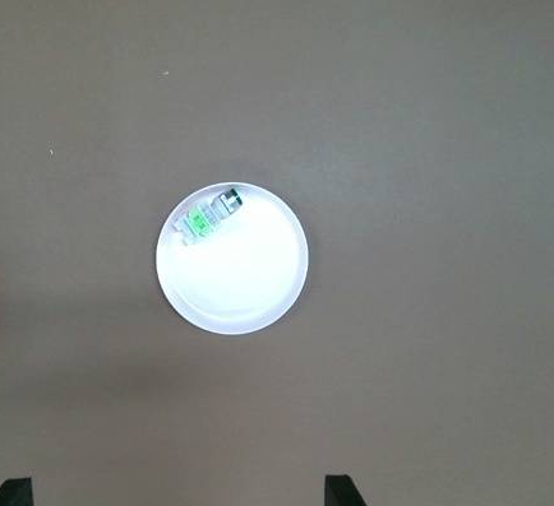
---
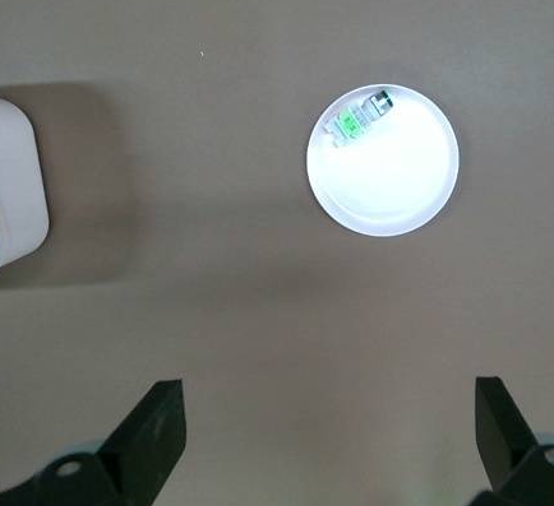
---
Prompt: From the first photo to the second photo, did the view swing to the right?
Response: no

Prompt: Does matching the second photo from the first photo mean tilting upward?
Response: no

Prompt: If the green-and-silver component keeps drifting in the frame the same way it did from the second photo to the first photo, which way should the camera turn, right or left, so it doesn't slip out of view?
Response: left

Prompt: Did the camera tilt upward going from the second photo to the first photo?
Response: yes

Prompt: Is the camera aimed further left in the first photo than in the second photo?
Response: no

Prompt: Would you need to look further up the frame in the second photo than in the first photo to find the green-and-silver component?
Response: yes

